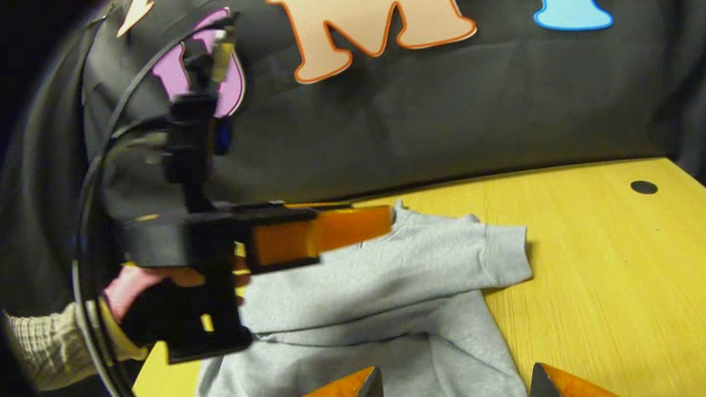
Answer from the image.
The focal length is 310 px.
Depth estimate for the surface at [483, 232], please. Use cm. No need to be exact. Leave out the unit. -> 39
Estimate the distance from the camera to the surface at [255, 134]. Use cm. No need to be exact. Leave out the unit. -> 71
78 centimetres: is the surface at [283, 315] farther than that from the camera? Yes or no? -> No.
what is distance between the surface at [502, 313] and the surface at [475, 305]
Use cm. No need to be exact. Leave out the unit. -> 4
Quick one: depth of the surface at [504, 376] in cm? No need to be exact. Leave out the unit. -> 21
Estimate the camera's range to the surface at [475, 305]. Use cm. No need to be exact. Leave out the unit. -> 29
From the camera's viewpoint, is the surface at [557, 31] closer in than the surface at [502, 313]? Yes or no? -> No.
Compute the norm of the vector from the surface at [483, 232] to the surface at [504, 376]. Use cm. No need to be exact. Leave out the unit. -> 23
